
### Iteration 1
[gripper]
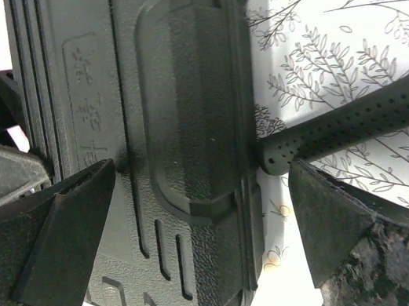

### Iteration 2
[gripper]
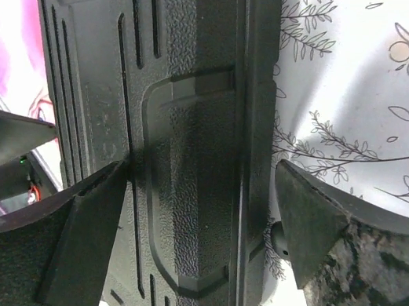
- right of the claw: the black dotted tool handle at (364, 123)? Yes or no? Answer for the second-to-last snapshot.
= Yes

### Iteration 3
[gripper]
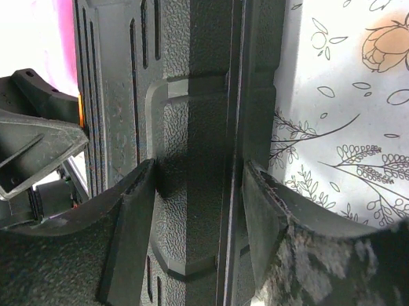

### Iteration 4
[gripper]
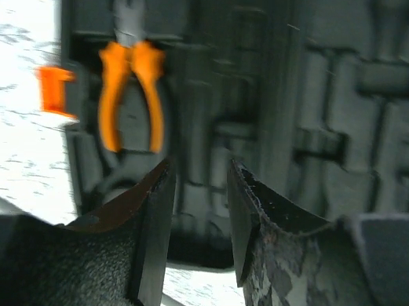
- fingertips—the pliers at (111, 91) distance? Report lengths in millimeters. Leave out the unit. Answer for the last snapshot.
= 99

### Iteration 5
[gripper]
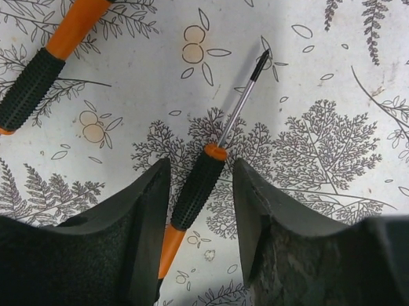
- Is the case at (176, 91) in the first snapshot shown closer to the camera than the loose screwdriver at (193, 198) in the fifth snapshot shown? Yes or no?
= Yes
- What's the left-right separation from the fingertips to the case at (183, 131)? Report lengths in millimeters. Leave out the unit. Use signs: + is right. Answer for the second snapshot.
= -6
